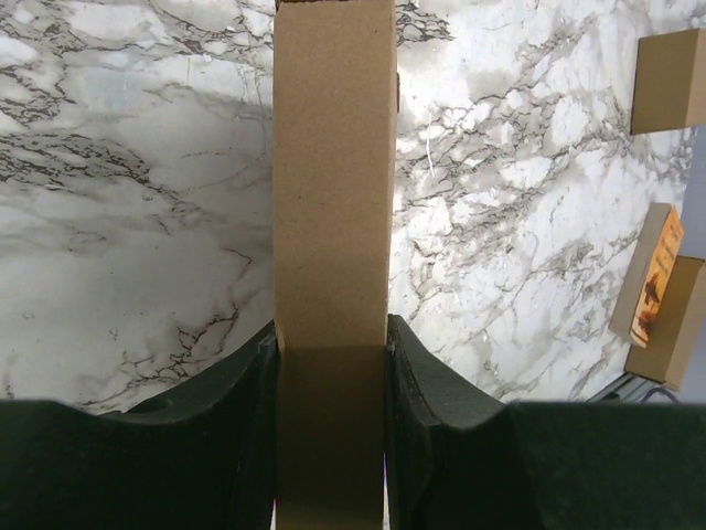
how far away is the paper box @ (334, 199) from the camera in this shot
(Unit: cm)
The camera is 10.7 cm from the paper box @ (334, 199).
Could you figure out which of pixel (684, 25) and pixel (168, 377) is farther away?
It's pixel (684, 25).
Distance of pixel (223, 396) from camera < 10 cm? (Y/N)
Y
Quick one: depth of pixel (335, 40), in cm?
It's roughly 10.2 cm from the lens.
nearer the camera? pixel (639, 36) or pixel (517, 195)
Pixel (517, 195) is in front.
Where along the depth axis is pixel (346, 208), counting from the camera, in cm?
It's about 10.8 cm away.
